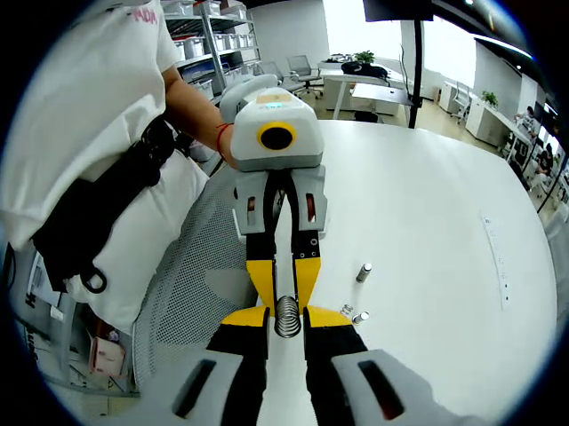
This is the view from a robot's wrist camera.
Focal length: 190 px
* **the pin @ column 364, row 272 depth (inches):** 10
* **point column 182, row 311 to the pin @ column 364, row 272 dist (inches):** 11
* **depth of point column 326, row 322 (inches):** 3
